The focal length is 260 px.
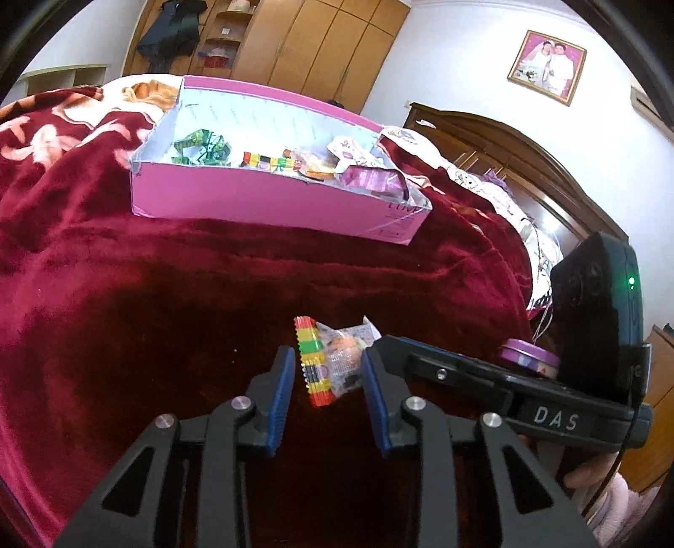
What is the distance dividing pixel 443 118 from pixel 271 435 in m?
2.328

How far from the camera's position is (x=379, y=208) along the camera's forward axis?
217 mm

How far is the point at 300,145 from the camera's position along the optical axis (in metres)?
0.308

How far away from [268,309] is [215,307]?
2.8 cm

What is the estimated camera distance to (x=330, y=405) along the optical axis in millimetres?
109

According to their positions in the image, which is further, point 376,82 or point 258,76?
point 376,82

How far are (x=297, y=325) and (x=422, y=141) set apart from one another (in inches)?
69.37

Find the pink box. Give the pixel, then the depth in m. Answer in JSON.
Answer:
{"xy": [274, 203], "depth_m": 0.182}

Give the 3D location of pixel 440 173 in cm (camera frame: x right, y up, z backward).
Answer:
(38.4, 38.3, -74.2)

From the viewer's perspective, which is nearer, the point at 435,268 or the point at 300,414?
the point at 300,414

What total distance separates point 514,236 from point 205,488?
29.43 inches

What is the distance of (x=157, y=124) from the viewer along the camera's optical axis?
0.516 ft

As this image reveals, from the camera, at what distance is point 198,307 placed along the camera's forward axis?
11.1cm

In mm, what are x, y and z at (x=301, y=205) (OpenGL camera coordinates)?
(-19, 64, -191)

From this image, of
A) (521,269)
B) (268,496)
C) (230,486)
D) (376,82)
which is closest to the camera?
(230,486)

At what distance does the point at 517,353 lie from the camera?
0.130m

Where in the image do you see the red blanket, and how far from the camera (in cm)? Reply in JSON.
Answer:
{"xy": [127, 262], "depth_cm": 10.0}

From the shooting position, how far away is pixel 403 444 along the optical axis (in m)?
0.067

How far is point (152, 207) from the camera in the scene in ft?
0.486
